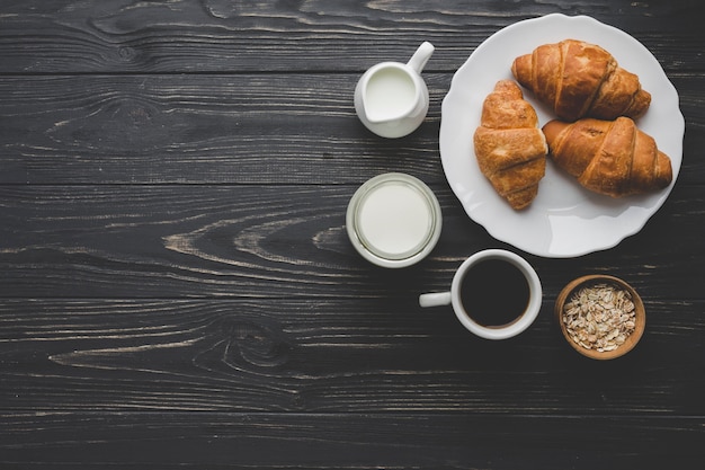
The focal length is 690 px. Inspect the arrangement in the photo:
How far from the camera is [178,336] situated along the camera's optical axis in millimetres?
1171

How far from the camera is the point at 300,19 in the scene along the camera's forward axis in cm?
118

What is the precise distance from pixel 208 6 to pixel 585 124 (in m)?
0.66

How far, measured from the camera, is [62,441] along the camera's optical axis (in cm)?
117

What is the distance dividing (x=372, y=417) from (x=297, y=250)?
1.01ft

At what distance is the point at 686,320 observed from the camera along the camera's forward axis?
116 cm

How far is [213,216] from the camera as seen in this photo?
117cm

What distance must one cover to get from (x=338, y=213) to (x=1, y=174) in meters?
0.59

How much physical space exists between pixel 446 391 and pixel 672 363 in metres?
0.38

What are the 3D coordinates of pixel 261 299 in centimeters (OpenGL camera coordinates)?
(-15, -11, -117)

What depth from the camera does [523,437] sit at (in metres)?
1.15

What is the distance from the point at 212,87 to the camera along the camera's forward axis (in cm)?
118

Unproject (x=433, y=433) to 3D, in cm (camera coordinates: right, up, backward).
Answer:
(14, -33, -116)

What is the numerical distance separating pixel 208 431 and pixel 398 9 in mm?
788

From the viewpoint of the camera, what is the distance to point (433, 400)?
3.80 feet

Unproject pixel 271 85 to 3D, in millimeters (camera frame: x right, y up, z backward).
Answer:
(-138, 257, -1178)

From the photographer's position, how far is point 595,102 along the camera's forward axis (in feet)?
3.48

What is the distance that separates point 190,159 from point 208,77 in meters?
0.15
